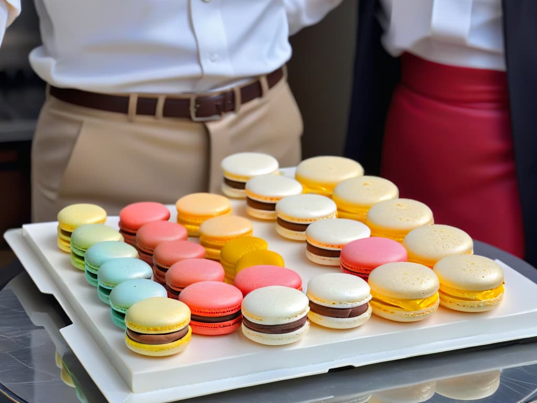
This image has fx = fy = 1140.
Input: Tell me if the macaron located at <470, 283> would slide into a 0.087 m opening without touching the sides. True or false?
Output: True
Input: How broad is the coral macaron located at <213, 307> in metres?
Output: Roughly 0.047 m.
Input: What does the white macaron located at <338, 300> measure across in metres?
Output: Somewhere near 0.048 m.
